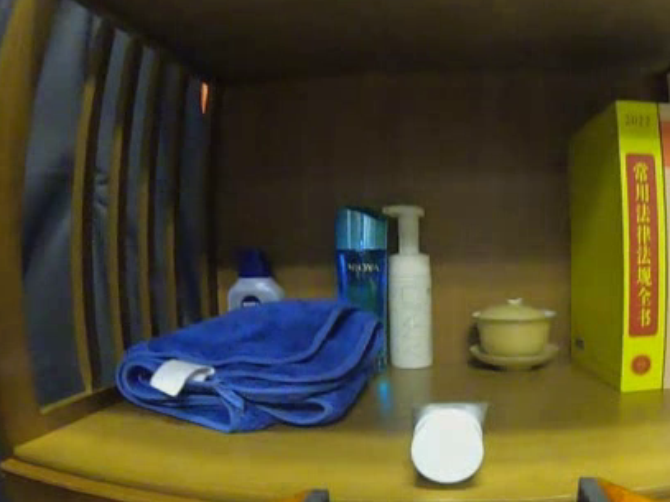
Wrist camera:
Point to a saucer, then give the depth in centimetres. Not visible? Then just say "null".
(516, 362), 55 cm
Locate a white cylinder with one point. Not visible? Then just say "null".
(448, 441)
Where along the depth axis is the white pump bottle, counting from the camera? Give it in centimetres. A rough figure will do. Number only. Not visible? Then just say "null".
62
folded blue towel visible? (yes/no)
yes
